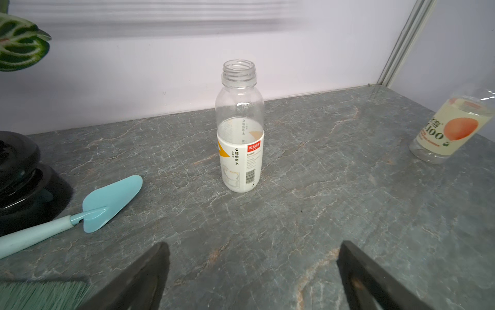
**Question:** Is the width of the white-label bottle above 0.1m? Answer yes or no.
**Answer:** no

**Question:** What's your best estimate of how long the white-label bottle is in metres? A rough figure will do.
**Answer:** 0.18m.

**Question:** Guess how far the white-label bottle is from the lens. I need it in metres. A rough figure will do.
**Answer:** It's 0.23m away.

